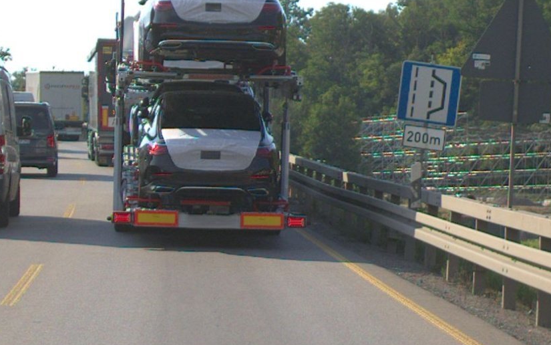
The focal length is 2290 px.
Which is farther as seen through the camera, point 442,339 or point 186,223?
point 186,223

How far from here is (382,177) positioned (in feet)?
116

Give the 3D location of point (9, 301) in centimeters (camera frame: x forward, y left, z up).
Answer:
(2010, 234, -113)

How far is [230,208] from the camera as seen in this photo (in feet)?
102

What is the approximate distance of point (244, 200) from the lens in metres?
31.0

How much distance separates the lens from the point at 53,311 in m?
19.4

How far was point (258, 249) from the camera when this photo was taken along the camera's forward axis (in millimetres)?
29458

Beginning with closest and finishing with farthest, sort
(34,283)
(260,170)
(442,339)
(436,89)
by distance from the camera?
(442,339) < (34,283) < (260,170) < (436,89)

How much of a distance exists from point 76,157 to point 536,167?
37.2 m

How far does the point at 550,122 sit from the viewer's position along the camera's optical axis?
77.2ft

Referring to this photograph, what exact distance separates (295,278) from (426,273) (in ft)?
6.73

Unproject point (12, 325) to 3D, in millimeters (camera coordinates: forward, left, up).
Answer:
(17984, 2074, -1195)

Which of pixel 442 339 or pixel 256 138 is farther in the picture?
pixel 256 138

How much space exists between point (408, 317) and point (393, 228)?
14.1 m

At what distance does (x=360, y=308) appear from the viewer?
20.3 meters

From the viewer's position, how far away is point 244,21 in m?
29.1

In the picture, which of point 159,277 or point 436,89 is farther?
point 436,89

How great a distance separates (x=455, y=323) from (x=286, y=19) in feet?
35.5

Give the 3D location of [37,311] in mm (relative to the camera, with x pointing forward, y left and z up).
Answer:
(19322, 2011, -1171)

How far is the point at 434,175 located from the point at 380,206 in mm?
5410

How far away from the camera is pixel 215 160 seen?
95.8 ft

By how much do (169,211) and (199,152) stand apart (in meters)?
0.85

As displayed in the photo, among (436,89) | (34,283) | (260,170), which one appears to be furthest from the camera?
(436,89)
